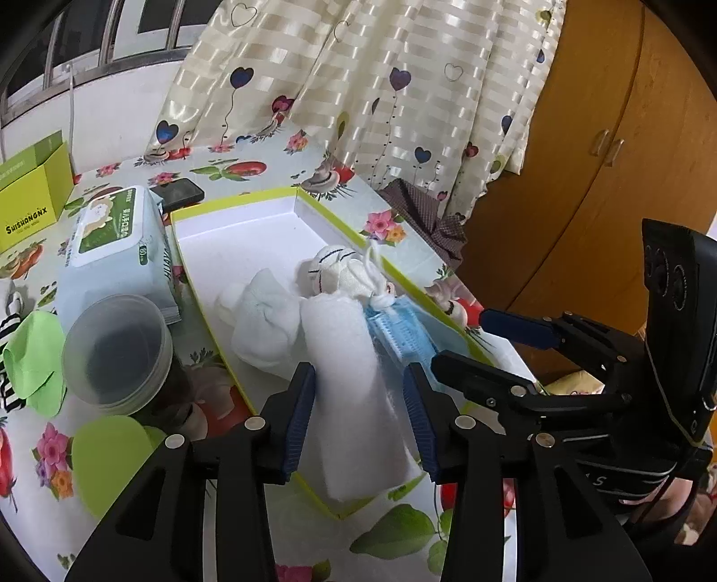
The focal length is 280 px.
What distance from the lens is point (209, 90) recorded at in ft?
1.072

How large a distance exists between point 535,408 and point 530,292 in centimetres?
89.1

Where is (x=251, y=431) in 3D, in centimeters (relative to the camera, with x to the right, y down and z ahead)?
(-3.2, 4.0, 7.3)

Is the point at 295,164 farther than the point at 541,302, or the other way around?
the point at 541,302

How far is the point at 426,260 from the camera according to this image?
292 millimetres

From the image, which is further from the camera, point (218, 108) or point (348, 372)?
point (218, 108)

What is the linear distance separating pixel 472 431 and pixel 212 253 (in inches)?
9.94

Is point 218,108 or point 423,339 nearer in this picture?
point 423,339

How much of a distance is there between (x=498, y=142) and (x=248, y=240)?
0.763 meters

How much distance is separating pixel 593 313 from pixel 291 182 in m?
0.920

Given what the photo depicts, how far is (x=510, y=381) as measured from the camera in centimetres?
10.7

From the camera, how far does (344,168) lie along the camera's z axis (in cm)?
35.9

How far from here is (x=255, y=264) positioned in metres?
0.240

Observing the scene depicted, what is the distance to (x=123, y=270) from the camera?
0.423 ft

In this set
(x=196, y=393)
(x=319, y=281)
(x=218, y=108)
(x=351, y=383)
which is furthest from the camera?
(x=218, y=108)

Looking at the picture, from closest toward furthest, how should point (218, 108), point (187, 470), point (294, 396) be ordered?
point (187, 470), point (294, 396), point (218, 108)

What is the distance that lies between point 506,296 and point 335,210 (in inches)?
31.22

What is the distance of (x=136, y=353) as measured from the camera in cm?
10.2

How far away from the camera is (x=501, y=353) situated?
0.240 meters

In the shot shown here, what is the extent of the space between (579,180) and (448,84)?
1.560 ft

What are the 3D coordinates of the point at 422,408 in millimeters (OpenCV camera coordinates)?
(23, 37, 88)

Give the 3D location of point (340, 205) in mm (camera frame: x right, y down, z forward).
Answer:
(-20, -125, 345)

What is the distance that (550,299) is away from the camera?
753 millimetres
